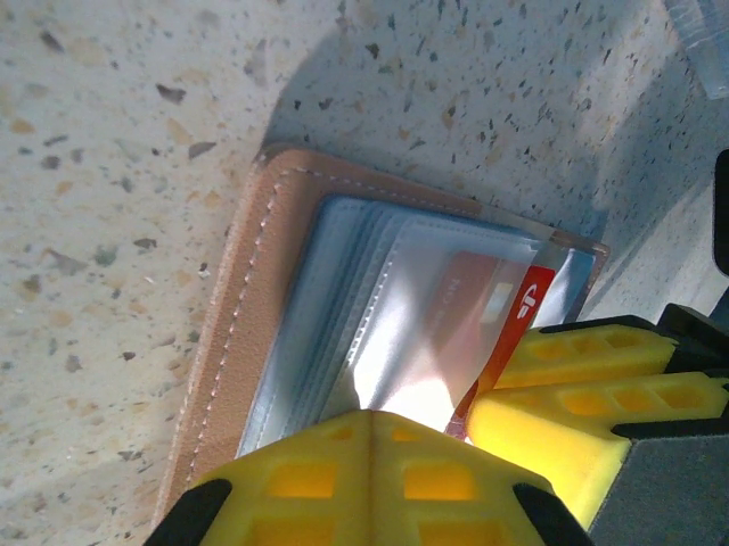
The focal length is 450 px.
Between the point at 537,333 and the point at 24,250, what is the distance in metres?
0.143

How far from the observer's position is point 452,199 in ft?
0.315

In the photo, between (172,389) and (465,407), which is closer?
(172,389)

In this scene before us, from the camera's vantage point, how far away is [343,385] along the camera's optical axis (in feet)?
0.270

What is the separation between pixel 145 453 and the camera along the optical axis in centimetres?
7.6

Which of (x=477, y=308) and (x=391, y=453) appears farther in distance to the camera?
(x=477, y=308)

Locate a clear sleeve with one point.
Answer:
[433,330]

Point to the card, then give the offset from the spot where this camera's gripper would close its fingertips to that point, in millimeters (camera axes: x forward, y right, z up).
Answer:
(534, 305), offset (27, 45, 25)

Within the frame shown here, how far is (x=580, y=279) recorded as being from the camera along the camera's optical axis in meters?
0.160

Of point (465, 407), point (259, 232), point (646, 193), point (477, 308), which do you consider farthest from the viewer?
point (646, 193)

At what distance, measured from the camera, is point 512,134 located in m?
0.100

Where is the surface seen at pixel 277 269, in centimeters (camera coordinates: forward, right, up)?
(7.0, -1.4, 0.1)

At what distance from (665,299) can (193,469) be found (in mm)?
341

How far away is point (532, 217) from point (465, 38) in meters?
0.063

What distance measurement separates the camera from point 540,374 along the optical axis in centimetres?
13.3

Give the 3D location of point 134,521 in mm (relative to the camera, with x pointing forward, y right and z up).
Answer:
(82, -43, -47)

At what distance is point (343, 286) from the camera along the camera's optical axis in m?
0.074

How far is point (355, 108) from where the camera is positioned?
0.070 metres
